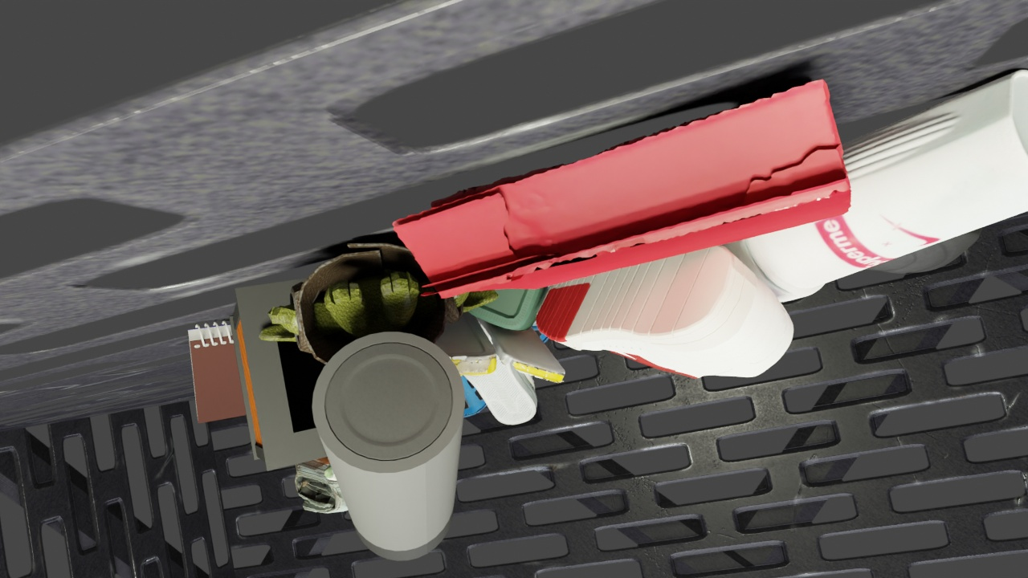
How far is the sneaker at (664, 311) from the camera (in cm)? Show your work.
Edge pixels: (536, 315), (790, 316)
Actual span across the line of sight ≈ 19.6 cm
Apparent span = √((790 − 536)² + (316 − 315)²) = 254 px
Focal length ≈ 740 px
Distance = focal length × actual span / apparent span = 740 × 19.6 / 254 = 57.1 cm
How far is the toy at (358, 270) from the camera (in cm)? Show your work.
Edge pixels: (295, 343), (459, 312)
Actual span across the line of sight ≈ 11.7 cm
Apparent span = √((459 − 295)² + (343 − 312)²) = 167 px
Distance = focal length × actual span / apparent span = 740 × 11.7 / 167 = 51.8 cm
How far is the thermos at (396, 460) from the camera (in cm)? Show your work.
Edge pixels: (387, 332), (387, 558)
Actual span across the line of sight ≈ 15.4 cm
Apparent span = 558 − 332 = 226 px
Distance = focal length × actual span / apparent span = 740 × 15.4 / 226 = 50.4 cm
